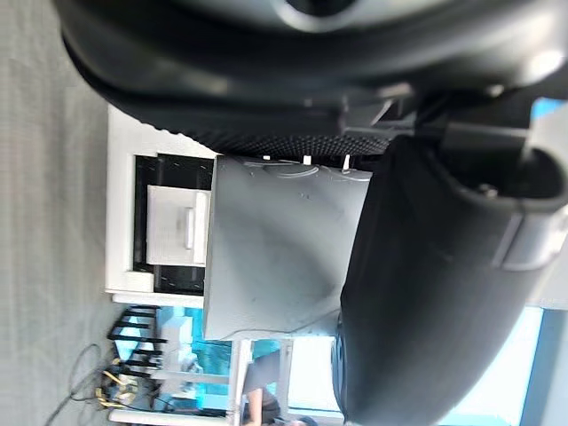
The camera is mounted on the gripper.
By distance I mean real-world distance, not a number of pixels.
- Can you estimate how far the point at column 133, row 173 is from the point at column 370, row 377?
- 1.158 m
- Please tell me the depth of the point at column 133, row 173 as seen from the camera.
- 1.002 m
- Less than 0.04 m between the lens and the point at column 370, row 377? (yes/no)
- no
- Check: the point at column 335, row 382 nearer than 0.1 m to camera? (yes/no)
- yes
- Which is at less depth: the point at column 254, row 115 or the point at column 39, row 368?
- the point at column 254, row 115
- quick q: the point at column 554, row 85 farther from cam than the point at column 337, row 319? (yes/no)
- no
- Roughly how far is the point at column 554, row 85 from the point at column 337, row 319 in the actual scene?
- 0.076 m
